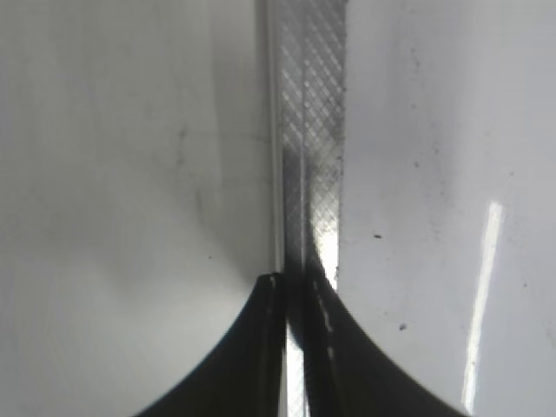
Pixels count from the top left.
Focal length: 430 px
At what distance from the camera does the surface at [35, 219] appear? -> Around 10.4 centimeters.
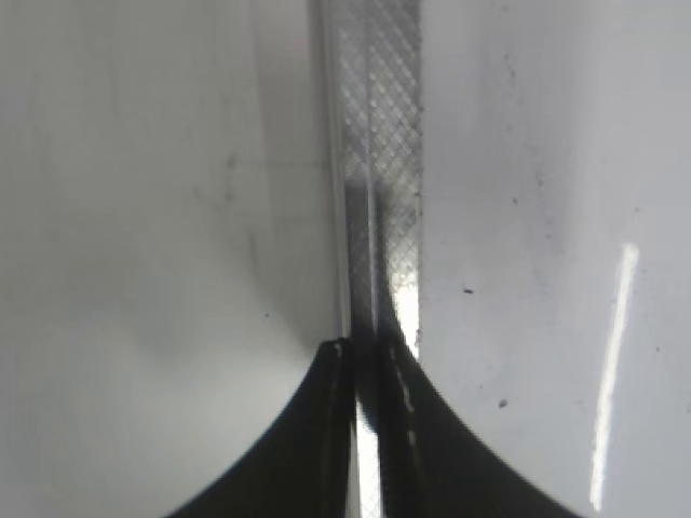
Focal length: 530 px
At what distance from the camera does the surface at [14, 493] appear? -> Around 12.1 centimeters.
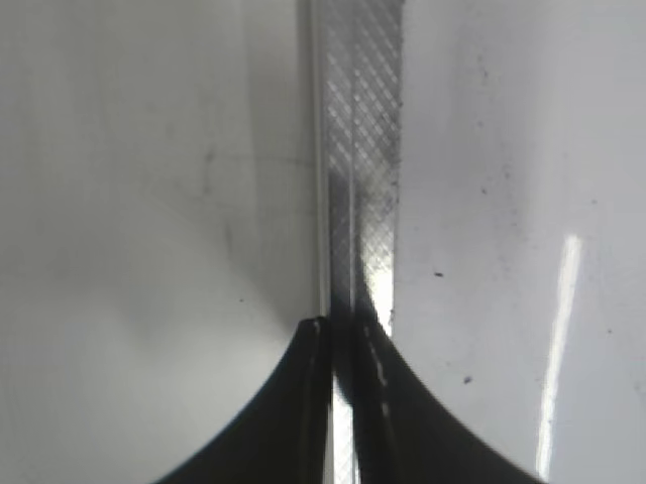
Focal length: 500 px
At what distance from the camera does the surface at [11, 336] appear? -> Around 10.9 centimeters.
